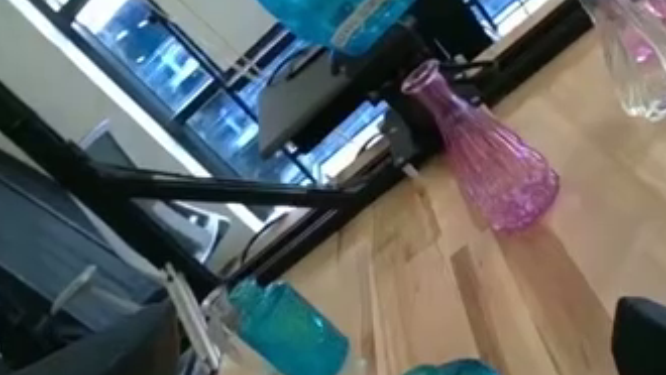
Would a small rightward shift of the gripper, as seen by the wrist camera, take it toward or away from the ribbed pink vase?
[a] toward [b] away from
[a] toward
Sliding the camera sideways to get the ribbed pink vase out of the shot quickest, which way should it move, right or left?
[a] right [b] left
[b] left
